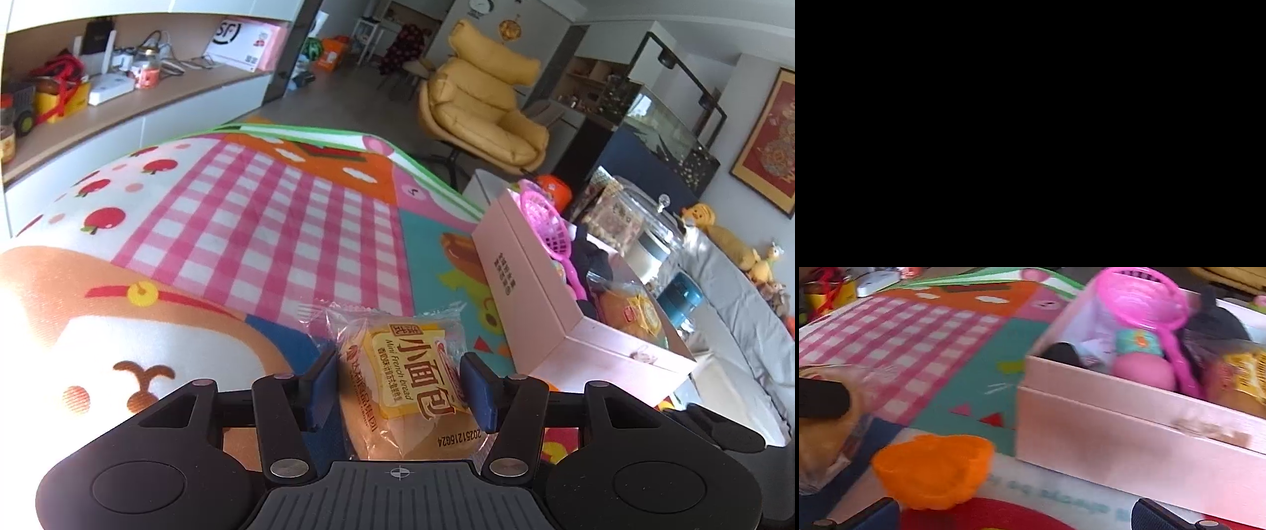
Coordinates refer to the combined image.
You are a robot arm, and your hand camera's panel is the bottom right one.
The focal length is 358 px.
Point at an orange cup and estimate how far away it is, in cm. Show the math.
Location: (934, 474)
Endpoints: (873, 472), (989, 472)
Size in pixels = 989 − 873 = 116 px
Physical size ≈ 5.6 cm
Depth = focal length × physical size ÷ size in pixels = 358 × 5.6 ÷ 116 = 17.3 cm
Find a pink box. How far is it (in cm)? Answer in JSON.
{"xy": [1177, 457], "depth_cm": 16.0}
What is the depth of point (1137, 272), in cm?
28.6
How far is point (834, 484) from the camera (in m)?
0.184
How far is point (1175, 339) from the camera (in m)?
0.237
